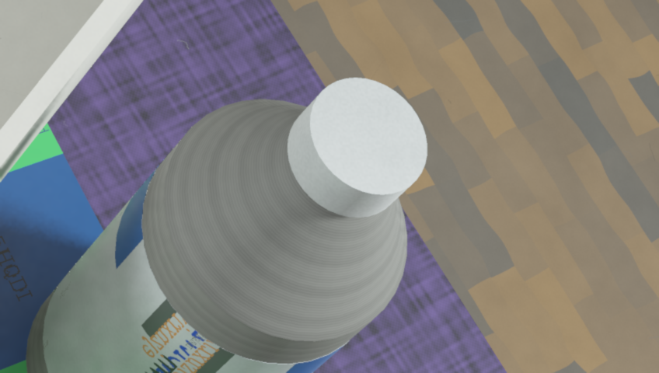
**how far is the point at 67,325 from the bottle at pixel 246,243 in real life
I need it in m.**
0.088 m

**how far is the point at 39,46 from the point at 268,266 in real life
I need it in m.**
0.169 m

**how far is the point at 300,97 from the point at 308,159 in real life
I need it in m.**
0.195 m

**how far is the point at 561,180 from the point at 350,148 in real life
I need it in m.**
1.038 m

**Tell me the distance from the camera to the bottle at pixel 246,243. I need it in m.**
0.577 m

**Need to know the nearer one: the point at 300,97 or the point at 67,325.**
The point at 67,325

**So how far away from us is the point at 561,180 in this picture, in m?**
1.589 m

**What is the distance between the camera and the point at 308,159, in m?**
0.560 m

